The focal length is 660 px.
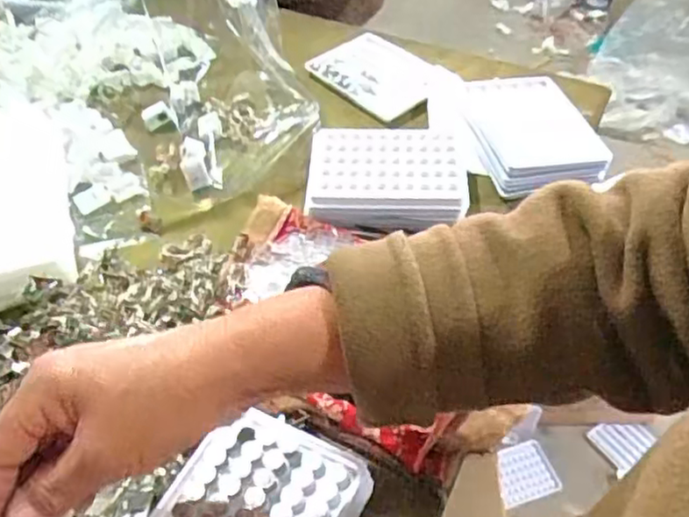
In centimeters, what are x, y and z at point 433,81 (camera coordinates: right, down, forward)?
(8.8, -17.6, 65.6)

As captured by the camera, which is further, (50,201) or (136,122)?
(136,122)

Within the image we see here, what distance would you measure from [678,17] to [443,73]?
1.445 m

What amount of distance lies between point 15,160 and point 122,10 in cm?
24.3

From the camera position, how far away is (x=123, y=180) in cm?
57.6

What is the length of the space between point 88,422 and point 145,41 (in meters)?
0.545

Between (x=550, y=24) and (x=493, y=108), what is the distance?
1.734 metres

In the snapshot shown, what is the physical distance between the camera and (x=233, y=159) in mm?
618

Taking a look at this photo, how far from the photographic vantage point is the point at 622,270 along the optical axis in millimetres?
288

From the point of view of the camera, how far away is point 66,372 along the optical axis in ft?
0.922

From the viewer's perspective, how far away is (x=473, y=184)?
59.3cm

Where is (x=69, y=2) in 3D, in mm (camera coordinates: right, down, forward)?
(-300, -280, 722)

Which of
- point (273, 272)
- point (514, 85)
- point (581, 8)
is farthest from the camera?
point (581, 8)

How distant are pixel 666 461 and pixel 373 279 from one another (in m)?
0.132

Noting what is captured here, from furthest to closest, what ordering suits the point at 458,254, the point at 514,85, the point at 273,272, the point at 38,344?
the point at 514,85 → the point at 273,272 → the point at 38,344 → the point at 458,254

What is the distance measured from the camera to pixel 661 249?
0.912ft

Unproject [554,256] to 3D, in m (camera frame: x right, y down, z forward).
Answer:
(0.095, -0.001, 0.299)

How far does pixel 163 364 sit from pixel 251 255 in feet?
0.741

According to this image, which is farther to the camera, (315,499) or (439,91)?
(439,91)

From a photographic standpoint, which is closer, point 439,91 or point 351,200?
point 351,200

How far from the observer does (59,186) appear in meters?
0.561

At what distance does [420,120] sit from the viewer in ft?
2.064

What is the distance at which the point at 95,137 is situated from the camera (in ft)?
1.971
